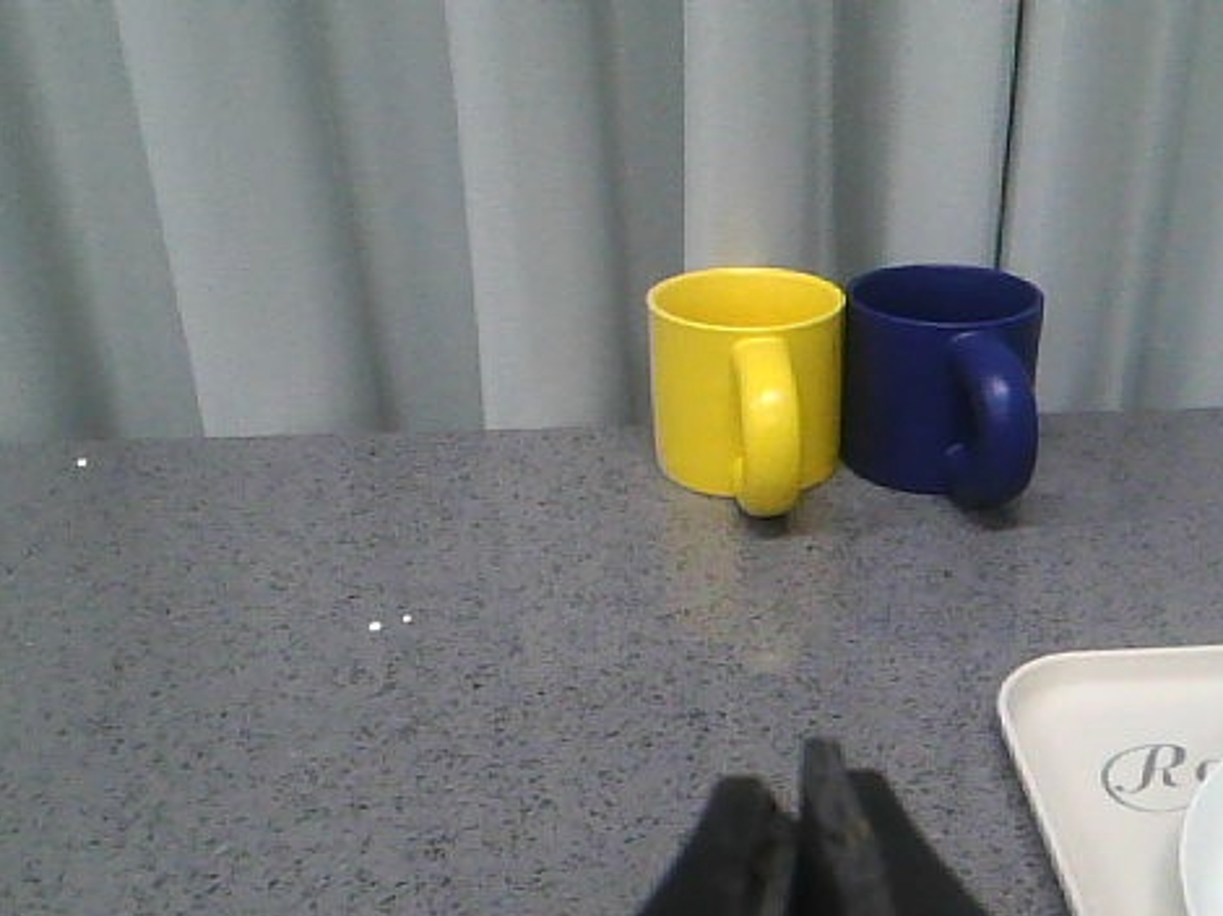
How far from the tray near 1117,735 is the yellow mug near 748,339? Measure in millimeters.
225 millimeters
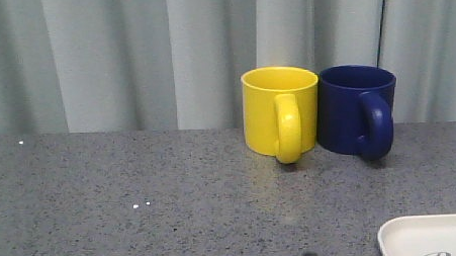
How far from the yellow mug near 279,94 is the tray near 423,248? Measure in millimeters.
225 millimeters
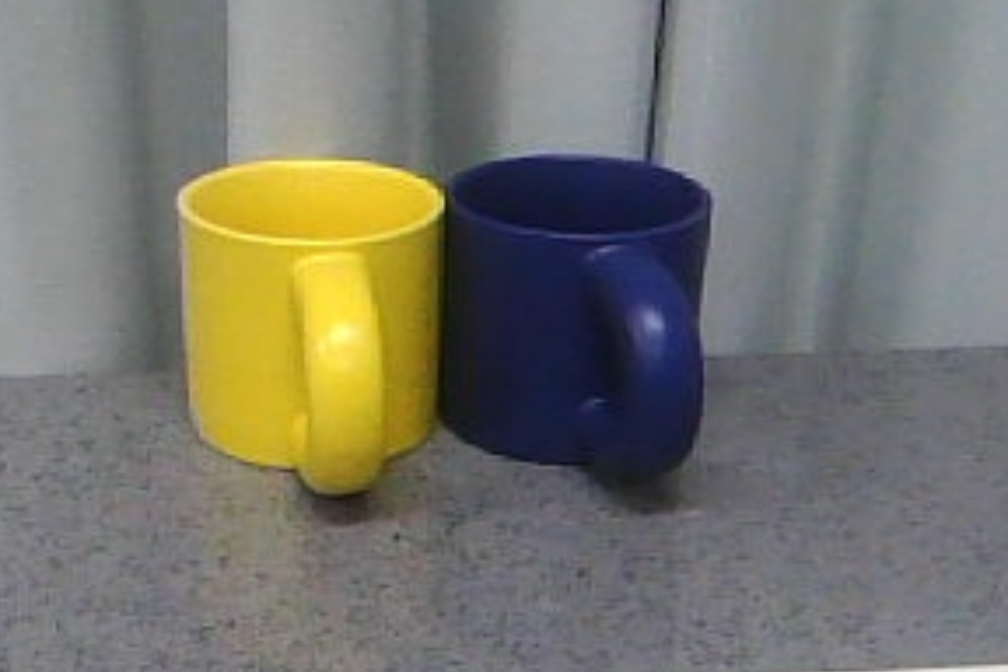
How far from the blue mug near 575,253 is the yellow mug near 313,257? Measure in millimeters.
82 millimeters
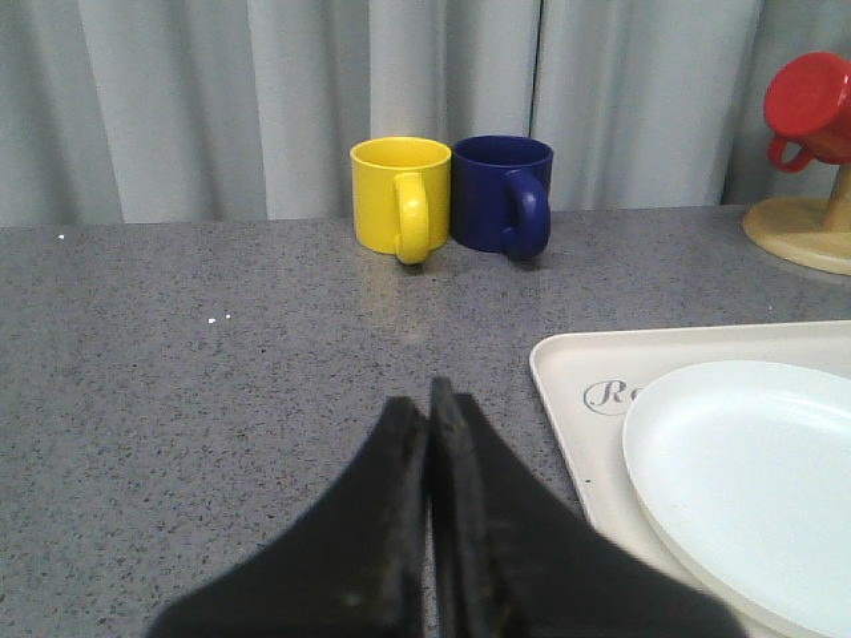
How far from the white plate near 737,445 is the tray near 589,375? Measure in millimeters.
94 millimeters
